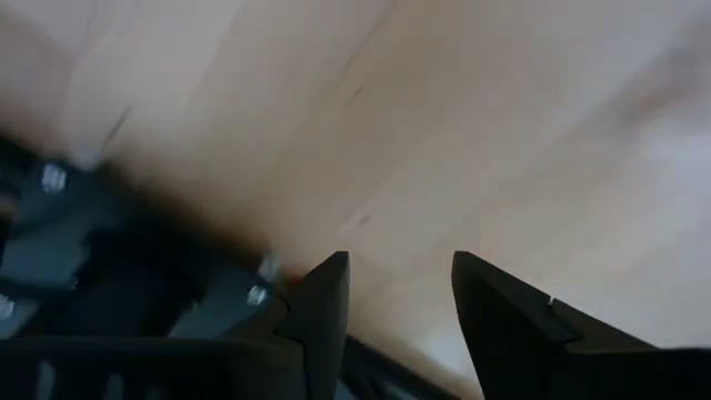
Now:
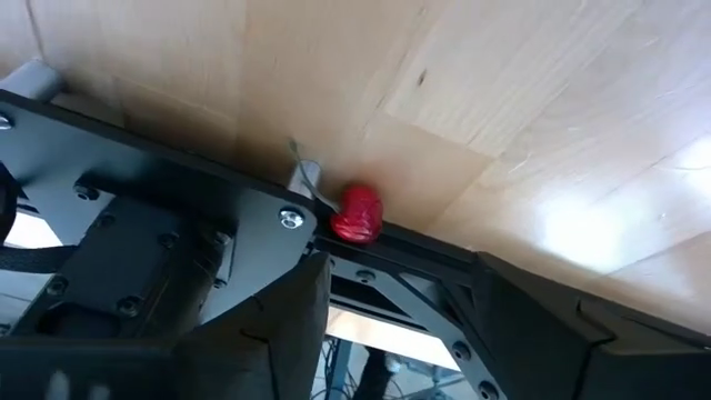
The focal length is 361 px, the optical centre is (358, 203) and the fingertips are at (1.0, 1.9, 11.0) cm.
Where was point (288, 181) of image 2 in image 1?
[257, 268]
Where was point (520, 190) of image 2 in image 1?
[408, 302]
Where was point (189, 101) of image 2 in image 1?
[195, 198]
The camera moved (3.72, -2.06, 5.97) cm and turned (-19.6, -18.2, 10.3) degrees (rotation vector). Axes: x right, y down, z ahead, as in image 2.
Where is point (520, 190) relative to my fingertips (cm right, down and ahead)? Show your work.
Same point in image 1: (408, 302)
Lens distortion: small
Without the rotation = (408, 302) rotated by (19.6, 18.2, -10.3) degrees = (539, 157)
Disparity in y = 157 - 190 = -33 px
Pixels from centre = 157 - 203 = -46 px
Depth = (focal length × move down - pixels from centre × move ahead) / disparity = (361 × (-2.06) - (-46) × 5.97) / (-33) = (-743.66 - (-274.62)) / (-33) = -469.04 / (-33) = 14.2 cm
Right of the camera = (x - centre x) × depth / focal length = (520 - 358) × 14.2 / 361 = 6.4 cm
Down from the camera = (y - centre y) × depth / focal length = (190 - 203) × 14.2 / 361 = -0.5 cm
From the fingertips = (right, down, depth) - fingertips = (6.4, -0.5, 14.2) - (1.0, 1.9, 11.0) = (5.4, -2.4, 3.2) cm
Would closing now pinch that exact spot? no
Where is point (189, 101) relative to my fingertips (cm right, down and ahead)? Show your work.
Same point in image 1: (195, 198)
Lens distortion: small
Without the rotation = (195, 198) rotated by (19.6, 18.2, -10.3) degrees = (306, 94)
Disparity in x = 306 - 189 = 117 px
Pixels from centre = 306 - 358 = -52 px
Depth = (focal length × move right - pixels from centre × move ahead) / disparity = (361 × 3.72 - (-52) × 5.97) / 117 = (1342.92 - (-310.44)) / 117 = 1653.36 / 117 = 14.1 cm
Right of the camera = (x - centre x) × depth / focal length = (189 - 358) × 14.1 / 361 = -6.6 cm
Down from the camera = (y - centre y) × depth / focal length = (101 - 203) × 14.1 / 361 = -4.0 cm
From the fingertips = (right, down, depth) - fingertips = (-6.6, -4.0, 14.1) - (1.0, 1.9, 11.0) = (-7.6, -5.9, 3.1) cm
Would closing now pinch that exact spot? no
